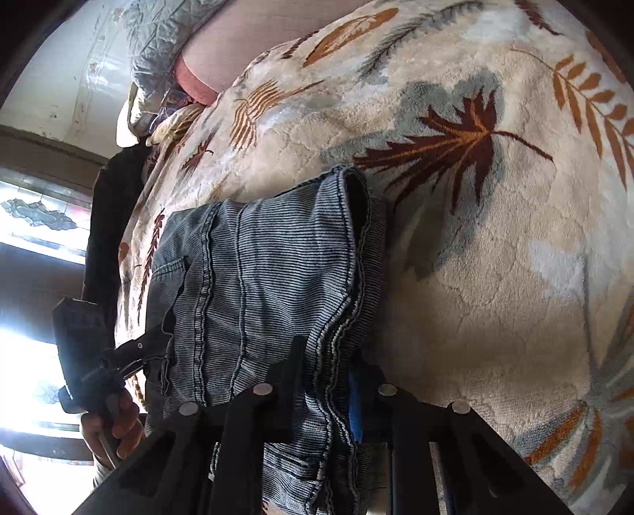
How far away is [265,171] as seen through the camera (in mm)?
194

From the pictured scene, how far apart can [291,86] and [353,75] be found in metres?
0.086

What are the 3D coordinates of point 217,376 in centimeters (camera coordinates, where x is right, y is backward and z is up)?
(-6.7, -13.8, -6.2)

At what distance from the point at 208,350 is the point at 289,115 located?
0.194 metres

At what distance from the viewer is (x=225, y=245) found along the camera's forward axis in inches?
5.61

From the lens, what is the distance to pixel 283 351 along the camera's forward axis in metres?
0.121

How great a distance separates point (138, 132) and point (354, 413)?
36.69 inches

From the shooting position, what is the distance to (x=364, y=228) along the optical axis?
0.109 metres

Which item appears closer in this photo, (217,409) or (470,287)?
(217,409)

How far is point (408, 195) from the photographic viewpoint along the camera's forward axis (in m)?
0.123

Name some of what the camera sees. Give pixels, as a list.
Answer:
- bright window (35,245)

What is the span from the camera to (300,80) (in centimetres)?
20.7

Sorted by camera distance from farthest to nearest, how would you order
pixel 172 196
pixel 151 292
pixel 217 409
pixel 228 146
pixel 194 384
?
pixel 172 196, pixel 228 146, pixel 151 292, pixel 194 384, pixel 217 409

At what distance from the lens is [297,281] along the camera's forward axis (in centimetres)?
11.4

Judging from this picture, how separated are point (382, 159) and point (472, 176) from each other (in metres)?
0.058

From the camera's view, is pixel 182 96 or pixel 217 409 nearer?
pixel 217 409

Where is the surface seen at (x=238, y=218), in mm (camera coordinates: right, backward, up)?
(-49, -136, 36)

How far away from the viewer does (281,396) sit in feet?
0.255
